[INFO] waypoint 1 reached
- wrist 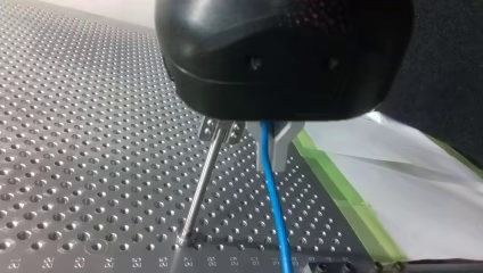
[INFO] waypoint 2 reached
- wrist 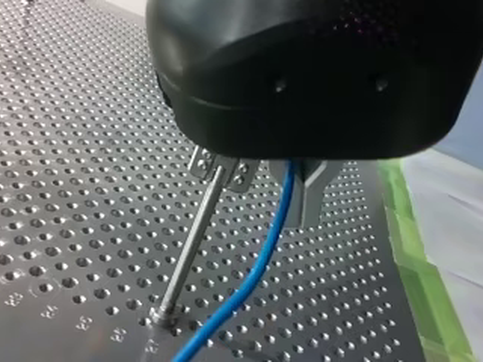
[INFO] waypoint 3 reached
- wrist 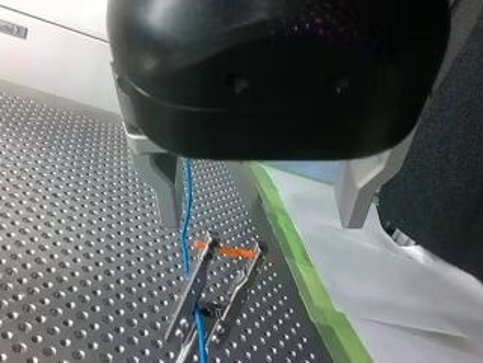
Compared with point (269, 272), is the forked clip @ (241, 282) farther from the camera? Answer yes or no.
No.
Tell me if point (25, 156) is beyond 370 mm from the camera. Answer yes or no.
Yes.
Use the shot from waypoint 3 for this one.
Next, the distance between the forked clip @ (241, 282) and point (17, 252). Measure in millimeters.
Approximately 264 mm.
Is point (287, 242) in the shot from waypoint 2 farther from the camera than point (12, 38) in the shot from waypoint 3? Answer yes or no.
No.
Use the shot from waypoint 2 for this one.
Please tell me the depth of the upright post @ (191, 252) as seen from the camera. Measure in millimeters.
Approximately 258 mm.
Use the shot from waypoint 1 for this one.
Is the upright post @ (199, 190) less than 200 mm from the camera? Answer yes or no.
No.
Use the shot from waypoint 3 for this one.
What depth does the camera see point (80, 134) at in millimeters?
Approximately 674 mm.
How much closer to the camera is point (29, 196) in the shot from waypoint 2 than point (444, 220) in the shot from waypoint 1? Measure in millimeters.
147 mm.
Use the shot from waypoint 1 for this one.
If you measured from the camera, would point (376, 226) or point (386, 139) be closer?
Point (376, 226).
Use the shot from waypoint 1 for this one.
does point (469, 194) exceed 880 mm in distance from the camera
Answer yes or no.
No.
